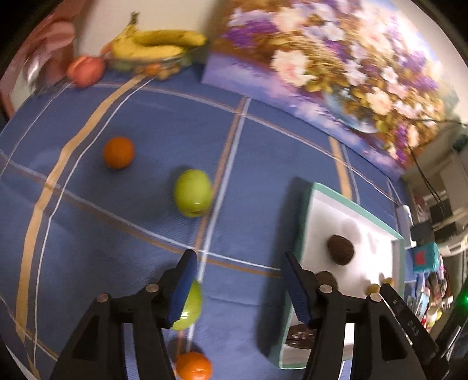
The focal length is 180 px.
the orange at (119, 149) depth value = 16.2 cm
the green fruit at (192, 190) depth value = 16.5 cm
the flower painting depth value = 24.9 cm
